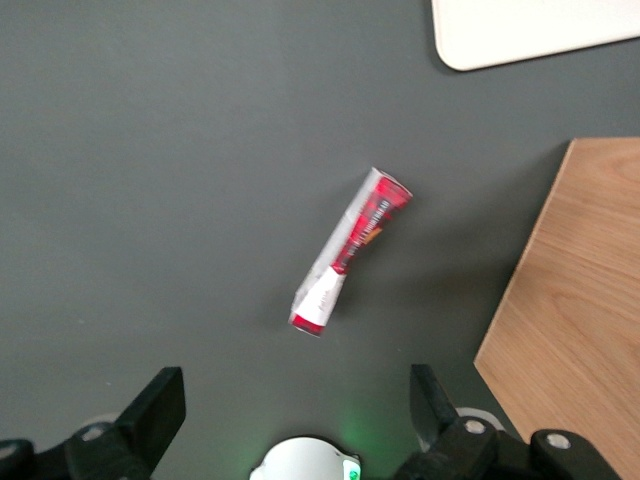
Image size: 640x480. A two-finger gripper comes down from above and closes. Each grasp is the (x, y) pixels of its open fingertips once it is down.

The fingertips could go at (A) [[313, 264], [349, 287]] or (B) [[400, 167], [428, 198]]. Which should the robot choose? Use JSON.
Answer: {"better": "A", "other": "slips"}

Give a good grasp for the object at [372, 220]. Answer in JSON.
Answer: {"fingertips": [[327, 245], [357, 261]]}

